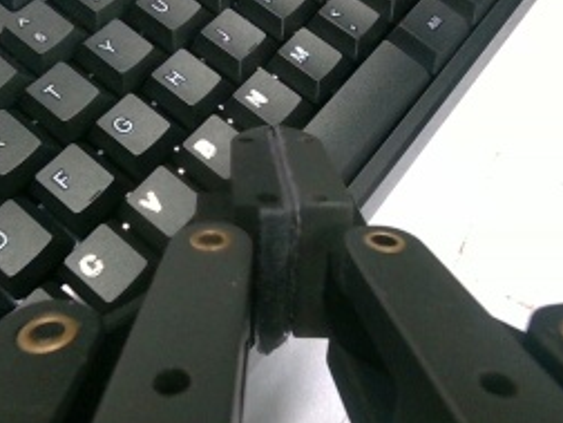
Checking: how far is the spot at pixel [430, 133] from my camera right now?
The camera is 151 millimetres from the spot at pixel [430, 133].
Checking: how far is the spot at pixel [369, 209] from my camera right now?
The camera is 136 millimetres from the spot at pixel [369, 209].
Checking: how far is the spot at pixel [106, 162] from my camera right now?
The camera is 113 millimetres from the spot at pixel [106, 162].
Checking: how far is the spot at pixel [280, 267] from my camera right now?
The camera is 86 millimetres from the spot at pixel [280, 267].
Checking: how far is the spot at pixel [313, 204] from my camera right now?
The camera is 84 millimetres from the spot at pixel [313, 204].
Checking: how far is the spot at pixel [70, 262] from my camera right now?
The camera is 100 millimetres from the spot at pixel [70, 262].
